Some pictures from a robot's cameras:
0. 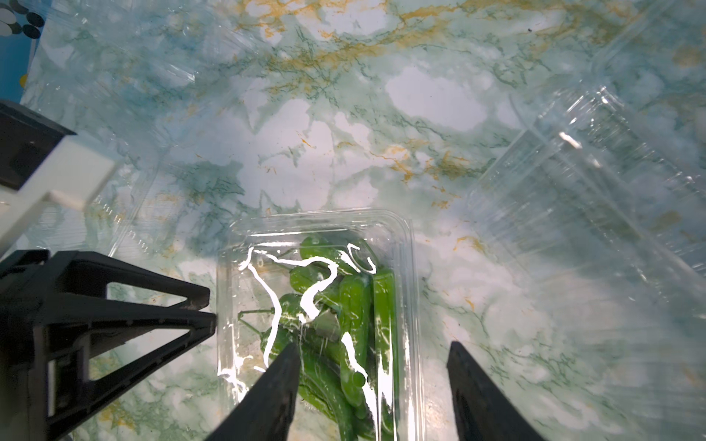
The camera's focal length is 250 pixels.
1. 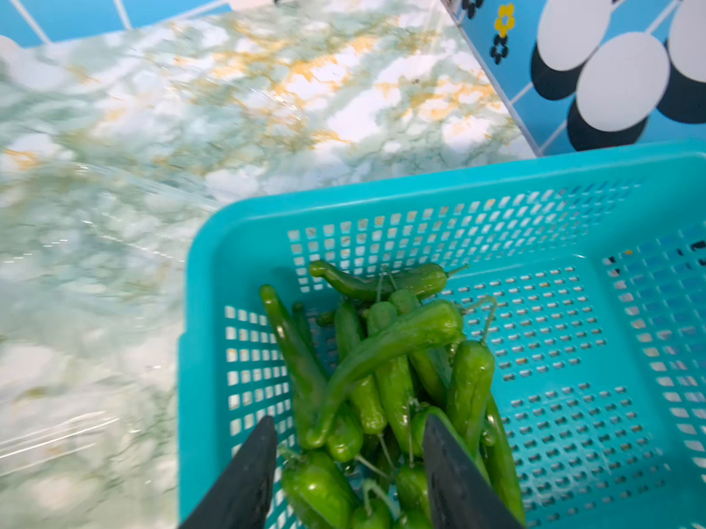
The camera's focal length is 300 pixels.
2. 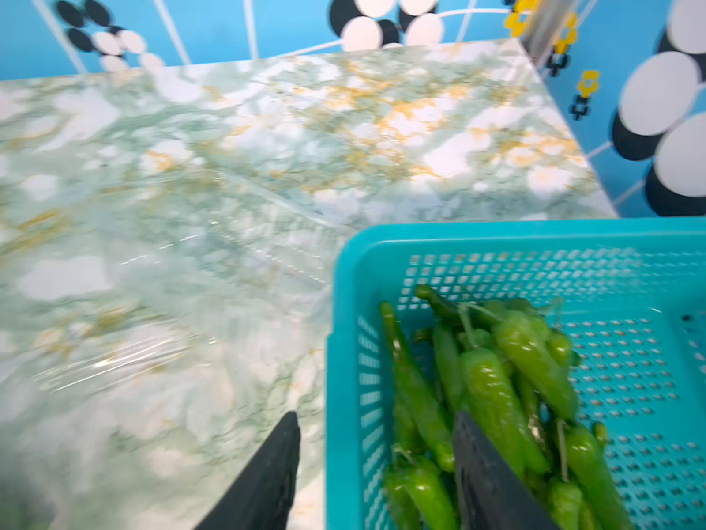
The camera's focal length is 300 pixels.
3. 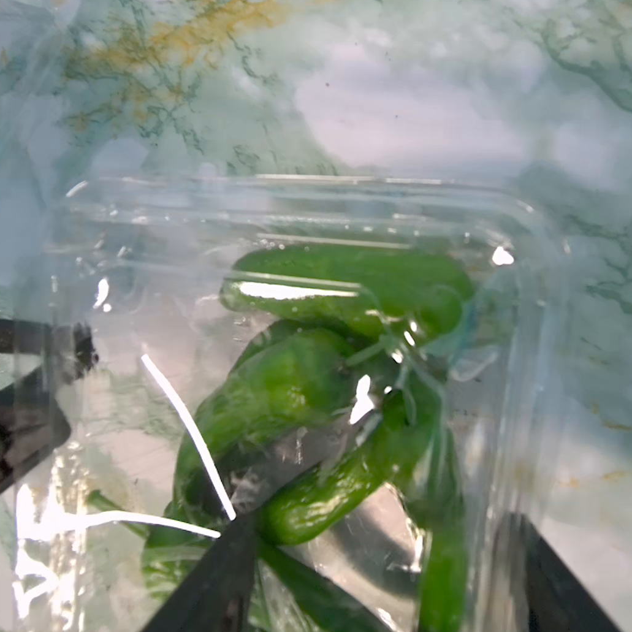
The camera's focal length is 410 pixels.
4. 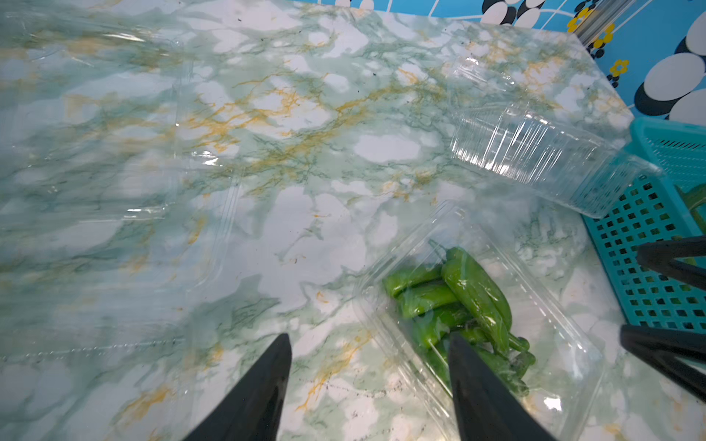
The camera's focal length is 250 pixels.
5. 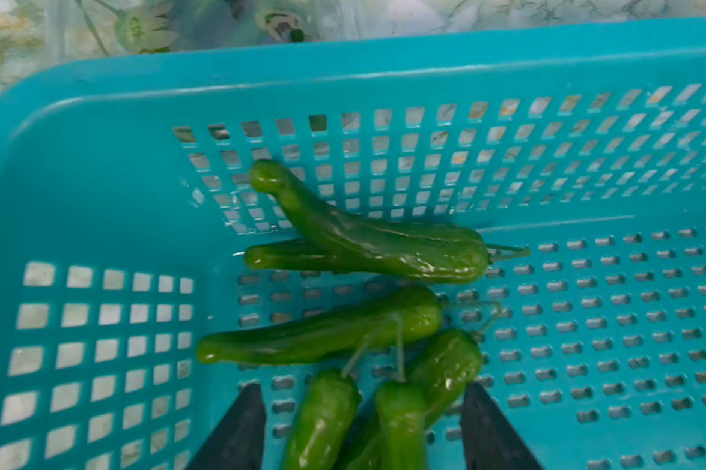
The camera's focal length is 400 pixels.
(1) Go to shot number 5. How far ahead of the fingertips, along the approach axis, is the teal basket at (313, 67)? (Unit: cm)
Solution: approximately 5.2 centimeters
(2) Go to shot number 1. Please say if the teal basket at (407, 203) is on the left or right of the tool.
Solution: right
